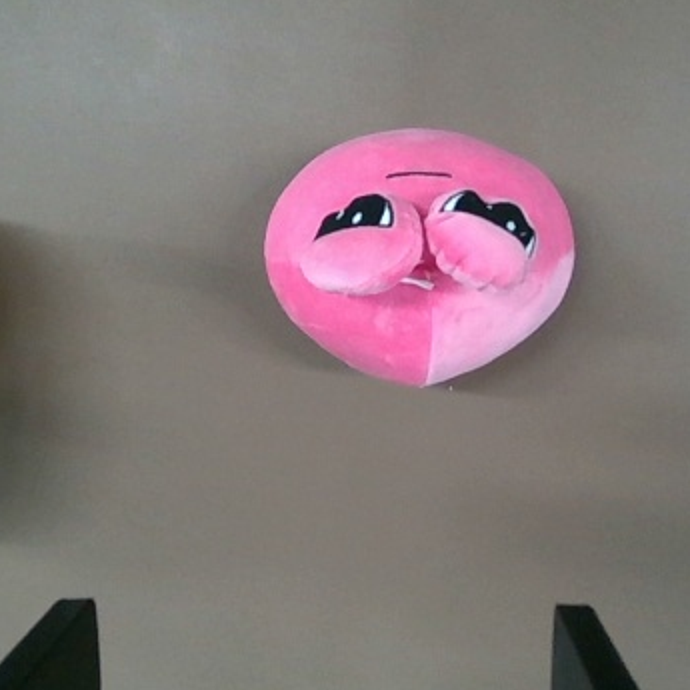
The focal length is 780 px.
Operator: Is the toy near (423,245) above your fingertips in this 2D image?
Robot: yes
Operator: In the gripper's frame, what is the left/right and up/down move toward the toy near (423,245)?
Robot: 0.031 metres right, 0.082 metres up
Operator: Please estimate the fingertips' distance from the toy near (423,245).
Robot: 0.243 metres
